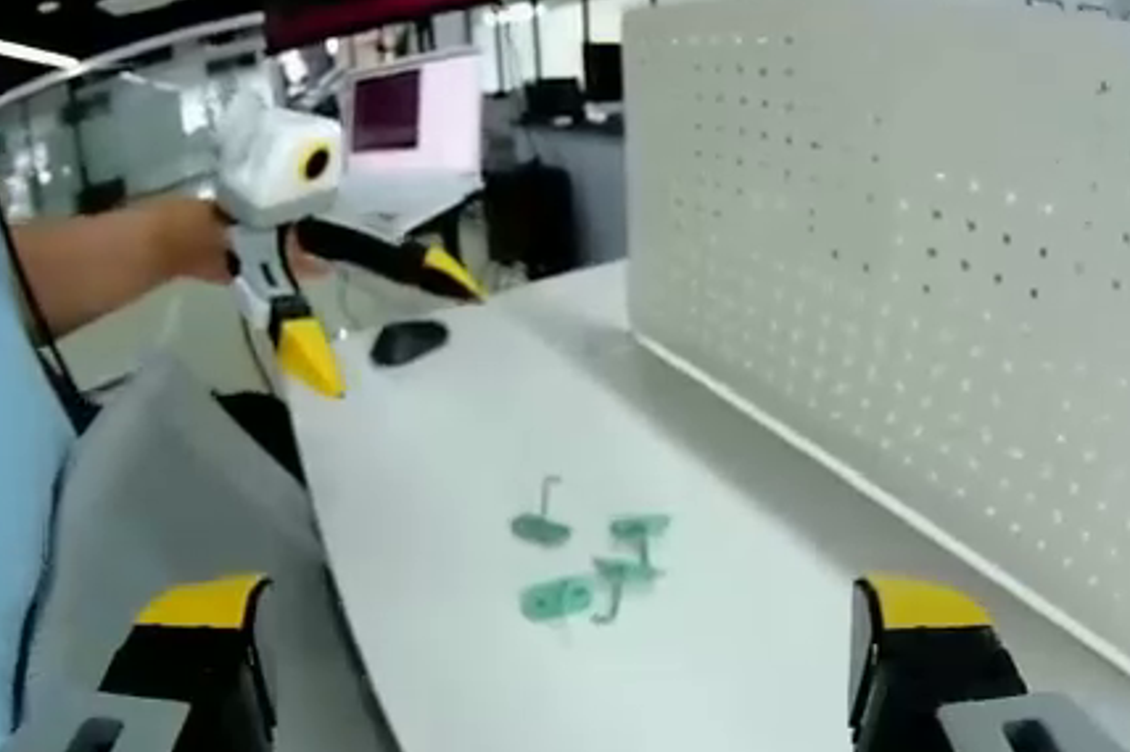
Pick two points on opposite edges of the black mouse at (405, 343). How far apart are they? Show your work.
Physical size ≈ 8.3 cm
Edges: (373, 343), (442, 343)
Size in the image = 442 - 373 = 69 px
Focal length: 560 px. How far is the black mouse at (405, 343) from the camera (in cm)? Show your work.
Distance = focal length · physical size / size in the image = 560 · 8.3 / 69 = 67.4 cm
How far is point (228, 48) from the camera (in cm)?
425.7
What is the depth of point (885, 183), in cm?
31.7
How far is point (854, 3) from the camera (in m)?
0.288
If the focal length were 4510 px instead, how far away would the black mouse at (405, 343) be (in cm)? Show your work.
Distance = focal length · physical size / size in the image = 4510 · 8.3 / 69 = 542.5 cm
